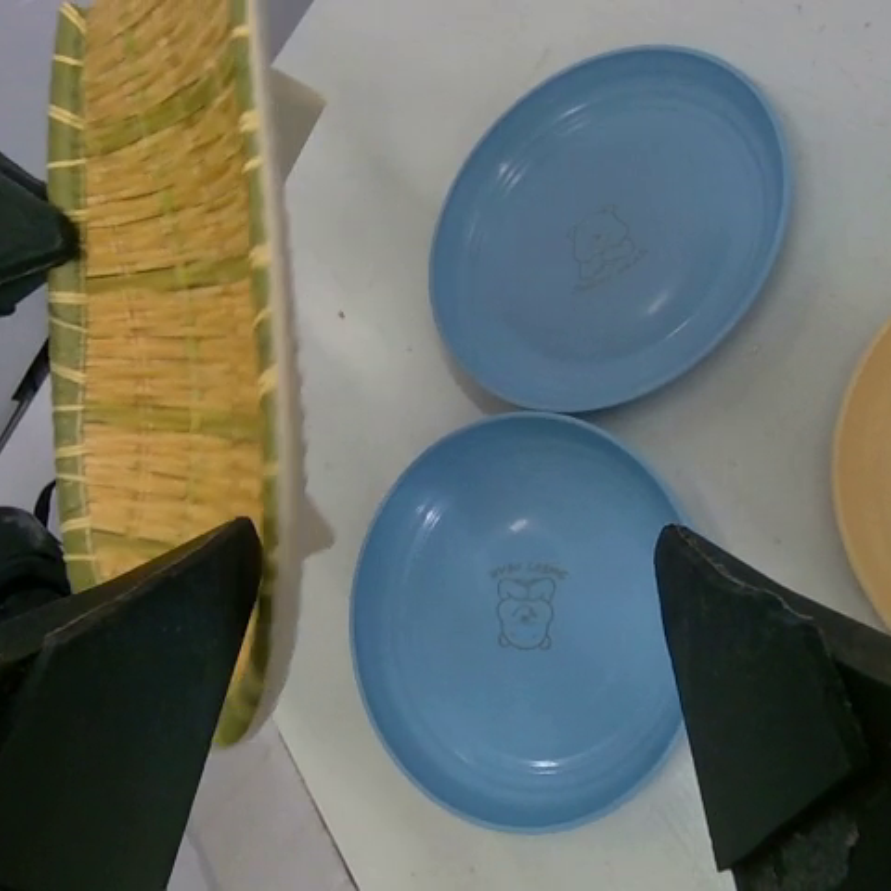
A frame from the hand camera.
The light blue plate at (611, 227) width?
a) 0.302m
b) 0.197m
b
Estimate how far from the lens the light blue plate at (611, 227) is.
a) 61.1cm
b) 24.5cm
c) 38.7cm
c
